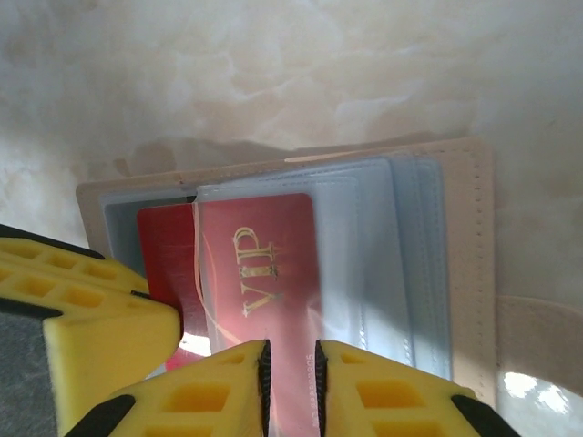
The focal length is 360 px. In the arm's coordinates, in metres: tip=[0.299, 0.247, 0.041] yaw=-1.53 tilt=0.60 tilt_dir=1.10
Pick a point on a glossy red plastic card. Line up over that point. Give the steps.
Glossy red plastic card: pixel (260, 273)
Spot straight below the gripper: (328, 325)
Error right in the picture ≈ -0.020 m
Error up in the picture ≈ 0.016 m
Picture right, in the arm's axes = (cos(yaw), sin(yaw)) = (cos(-1.53), sin(-1.53)) = (0.041, -0.999)
Picture up, in the arm's axes = (-sin(yaw), cos(yaw)) = (0.999, 0.041)
Move = error right × picture right + error up × picture up = -0.020 × (0.041, -0.999) + 0.016 × (0.999, 0.041) = (0.015, 0.021) m
New position = tip + move = (0.299, 0.247) + (0.015, 0.021) = (0.314, 0.268) m
Distance to move = √(0.015² + 0.021²) = 0.026 m
Lined up to begin with (within 0.02 m)? 0.026 ≥ 0.02, so no
